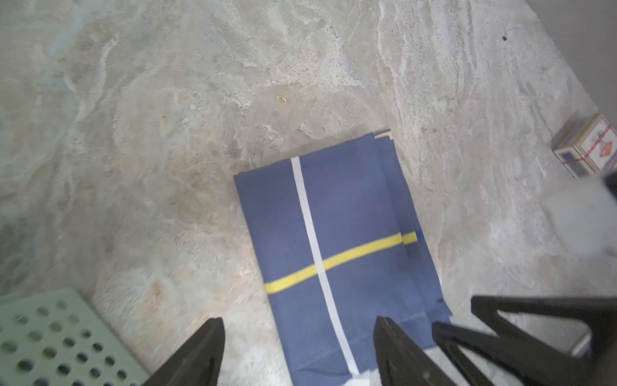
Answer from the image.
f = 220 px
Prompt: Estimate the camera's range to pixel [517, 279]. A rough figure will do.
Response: Around 0.24 meters

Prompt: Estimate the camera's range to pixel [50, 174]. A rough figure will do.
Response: Around 0.20 meters

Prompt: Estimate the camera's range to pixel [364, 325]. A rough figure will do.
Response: Around 0.22 meters

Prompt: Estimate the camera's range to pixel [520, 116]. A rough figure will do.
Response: Around 0.26 meters

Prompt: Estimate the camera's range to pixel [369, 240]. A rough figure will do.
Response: Around 0.22 meters

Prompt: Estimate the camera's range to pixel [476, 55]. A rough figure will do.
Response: Around 0.25 meters

